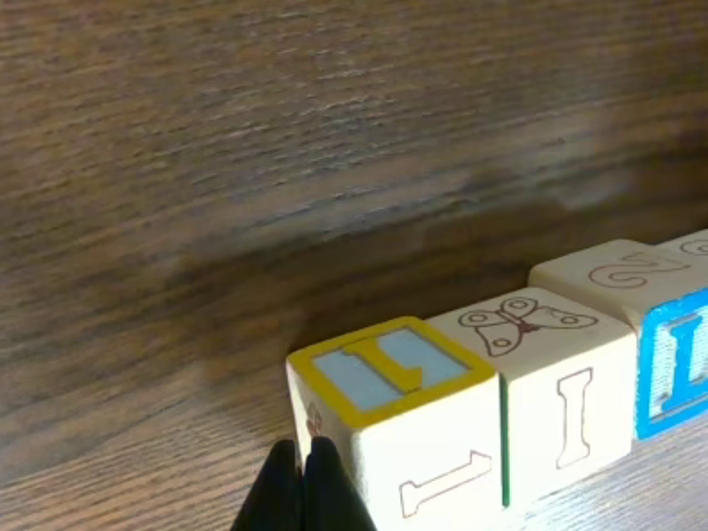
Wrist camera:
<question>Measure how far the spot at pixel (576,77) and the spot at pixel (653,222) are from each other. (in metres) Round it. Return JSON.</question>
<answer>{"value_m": 0.05}</answer>
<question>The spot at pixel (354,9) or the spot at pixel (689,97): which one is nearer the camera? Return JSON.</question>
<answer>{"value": "spot at pixel (354,9)"}</answer>
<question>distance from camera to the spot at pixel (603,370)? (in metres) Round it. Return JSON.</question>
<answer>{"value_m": 0.11}</answer>
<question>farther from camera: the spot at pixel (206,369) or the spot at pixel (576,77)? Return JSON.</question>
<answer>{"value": "spot at pixel (576,77)"}</answer>
